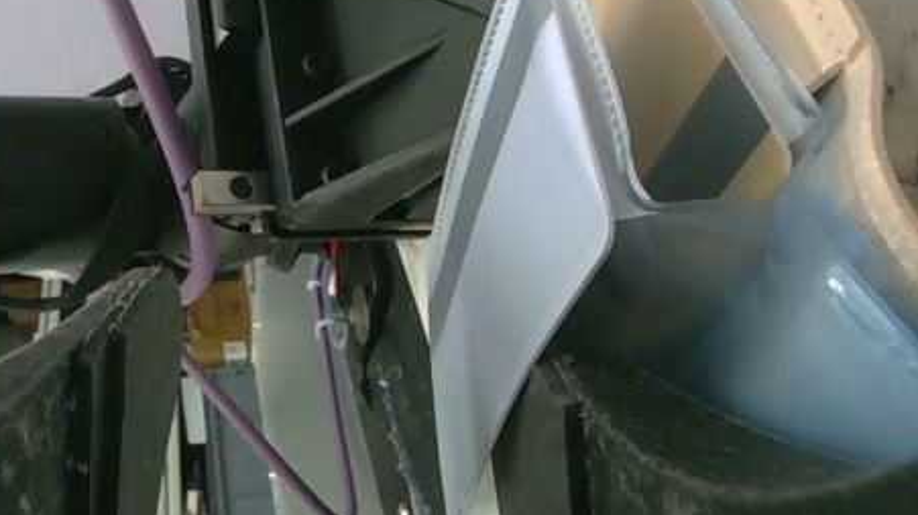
Query: Turned upside down by a half turn, would the image show the light blue card seen at (819, 342) in its left half?
Result: yes
Query: Which way, left or right, would I slide the gripper in a photo edit to move it away from the light blue card seen at (819, 342)?
Result: left
